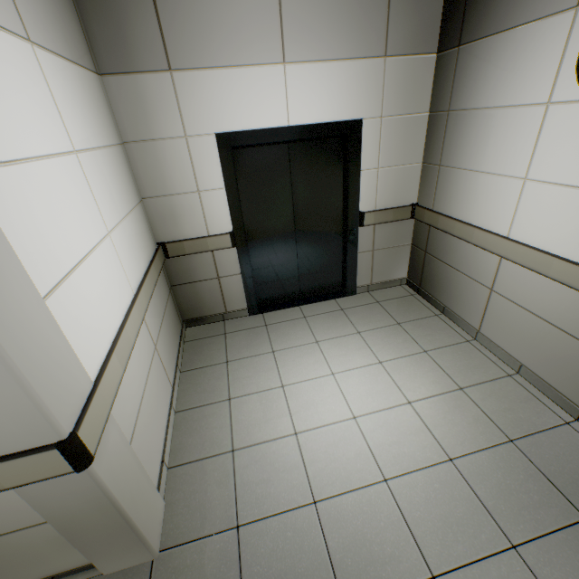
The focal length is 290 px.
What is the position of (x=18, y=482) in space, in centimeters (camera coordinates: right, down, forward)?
(-108, 77, 115)

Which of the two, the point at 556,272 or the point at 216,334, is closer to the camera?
the point at 556,272

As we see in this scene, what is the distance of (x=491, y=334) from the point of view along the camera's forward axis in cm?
285

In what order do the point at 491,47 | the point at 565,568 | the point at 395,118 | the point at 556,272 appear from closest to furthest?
the point at 565,568 < the point at 556,272 < the point at 491,47 < the point at 395,118

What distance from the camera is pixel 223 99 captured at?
265cm

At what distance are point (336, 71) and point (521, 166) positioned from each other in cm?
183

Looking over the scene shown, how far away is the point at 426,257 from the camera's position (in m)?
3.61

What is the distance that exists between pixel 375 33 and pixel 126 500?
3998 millimetres

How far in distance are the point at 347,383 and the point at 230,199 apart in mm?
2191

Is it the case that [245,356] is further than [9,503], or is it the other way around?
[245,356]

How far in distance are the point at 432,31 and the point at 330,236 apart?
2.19 meters

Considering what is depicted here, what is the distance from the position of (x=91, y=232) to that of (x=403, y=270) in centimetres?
363

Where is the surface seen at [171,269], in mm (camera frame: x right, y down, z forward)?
(-1341, -231, 3287)

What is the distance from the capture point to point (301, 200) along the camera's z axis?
11.1 ft

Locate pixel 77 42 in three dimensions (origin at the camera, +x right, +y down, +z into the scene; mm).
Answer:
(-1484, -1725, 2025)

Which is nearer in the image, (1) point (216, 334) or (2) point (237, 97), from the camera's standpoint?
(2) point (237, 97)

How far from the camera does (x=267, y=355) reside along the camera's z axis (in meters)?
3.11

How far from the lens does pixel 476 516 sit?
1.75m

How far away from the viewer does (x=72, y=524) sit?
1.38 m

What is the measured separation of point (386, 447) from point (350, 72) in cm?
332

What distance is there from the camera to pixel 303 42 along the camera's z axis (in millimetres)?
2592

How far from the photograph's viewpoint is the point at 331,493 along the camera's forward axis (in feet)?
6.30

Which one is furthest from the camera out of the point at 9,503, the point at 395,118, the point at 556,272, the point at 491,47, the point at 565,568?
the point at 395,118
